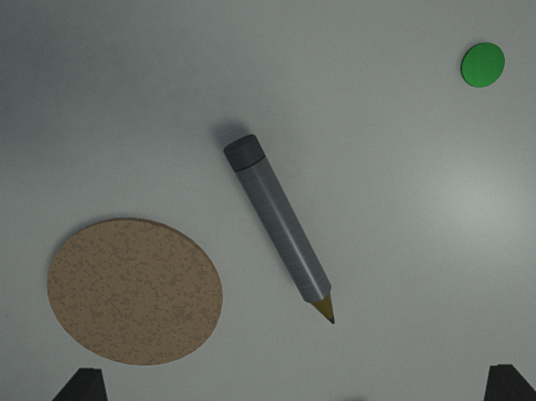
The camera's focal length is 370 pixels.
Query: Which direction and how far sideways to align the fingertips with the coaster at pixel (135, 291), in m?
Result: Just about 0.092 m left.
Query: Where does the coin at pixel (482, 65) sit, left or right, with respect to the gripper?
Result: Right for the coin at pixel (482, 65).
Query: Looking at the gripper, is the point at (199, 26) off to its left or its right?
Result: Left, that's it.
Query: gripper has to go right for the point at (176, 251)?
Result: no
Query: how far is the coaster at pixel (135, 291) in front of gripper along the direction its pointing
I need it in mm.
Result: Still 103 mm.
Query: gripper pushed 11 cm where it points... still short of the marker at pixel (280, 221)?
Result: no
